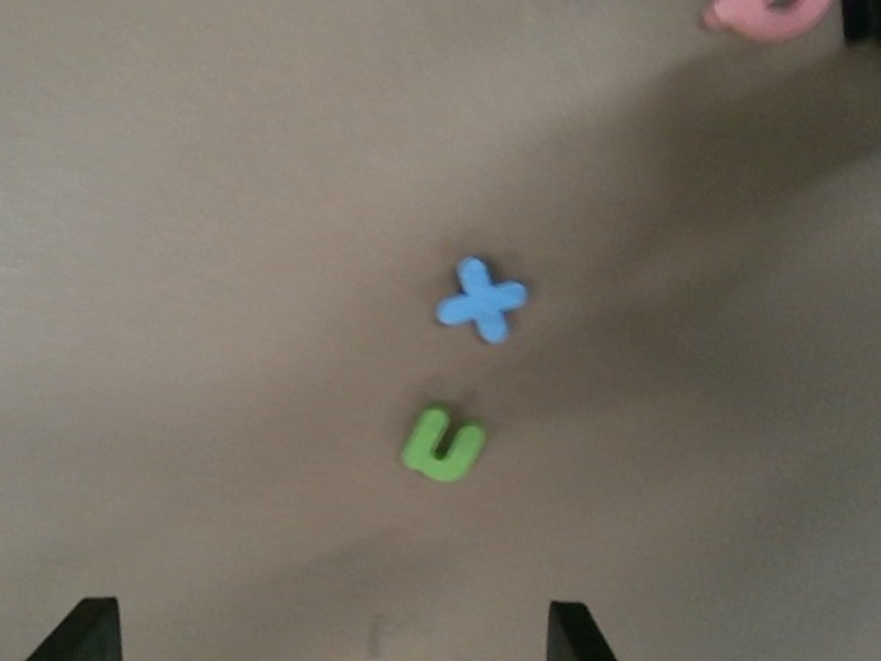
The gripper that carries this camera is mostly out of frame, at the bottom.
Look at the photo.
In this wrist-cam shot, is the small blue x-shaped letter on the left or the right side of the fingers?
right
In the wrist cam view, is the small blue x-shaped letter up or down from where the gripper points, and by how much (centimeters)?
up: 7.6 centimetres
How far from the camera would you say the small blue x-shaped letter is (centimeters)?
24.8 centimetres
